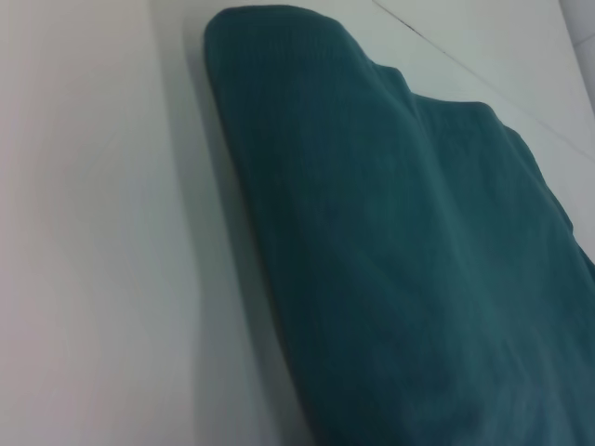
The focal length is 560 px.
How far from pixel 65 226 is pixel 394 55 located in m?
0.261

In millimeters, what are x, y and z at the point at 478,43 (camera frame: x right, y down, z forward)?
(159, -157, 487)

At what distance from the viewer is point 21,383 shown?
0.139 m

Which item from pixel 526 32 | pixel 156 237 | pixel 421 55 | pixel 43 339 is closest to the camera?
pixel 43 339

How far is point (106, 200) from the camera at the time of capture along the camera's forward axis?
0.173m

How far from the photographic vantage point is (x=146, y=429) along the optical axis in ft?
0.522

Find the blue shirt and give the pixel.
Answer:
[400, 261]

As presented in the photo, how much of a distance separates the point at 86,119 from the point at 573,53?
755 millimetres

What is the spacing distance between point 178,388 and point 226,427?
0.069 feet

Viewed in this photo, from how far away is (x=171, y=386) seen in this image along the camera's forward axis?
169mm

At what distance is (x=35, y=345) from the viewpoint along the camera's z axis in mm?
144

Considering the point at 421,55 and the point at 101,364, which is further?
the point at 421,55

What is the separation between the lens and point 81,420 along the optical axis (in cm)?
14.7

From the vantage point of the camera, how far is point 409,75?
366 millimetres

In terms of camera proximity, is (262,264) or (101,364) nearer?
(101,364)

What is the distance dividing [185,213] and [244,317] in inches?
1.64

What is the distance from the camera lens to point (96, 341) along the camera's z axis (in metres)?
0.156

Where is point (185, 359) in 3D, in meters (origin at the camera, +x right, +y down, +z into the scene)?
(-0.033, 0.041, 0.175)
